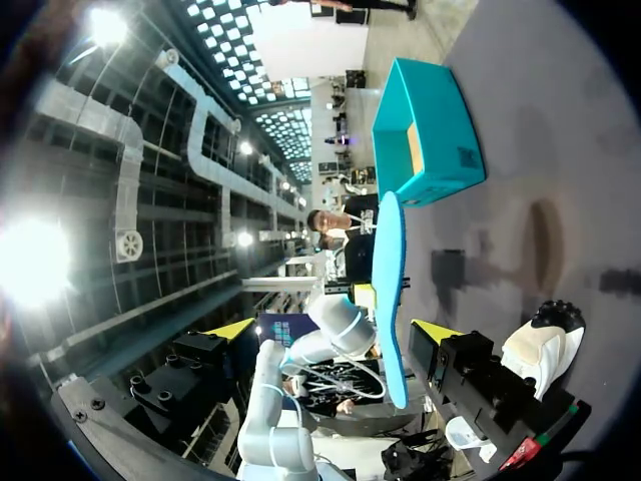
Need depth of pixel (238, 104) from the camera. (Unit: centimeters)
562.5 centimeters.

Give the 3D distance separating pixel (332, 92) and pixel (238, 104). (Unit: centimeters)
330.6 centimeters.

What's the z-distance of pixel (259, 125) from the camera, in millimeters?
6621 millimeters.

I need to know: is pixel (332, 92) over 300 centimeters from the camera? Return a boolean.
True

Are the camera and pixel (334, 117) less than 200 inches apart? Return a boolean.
False

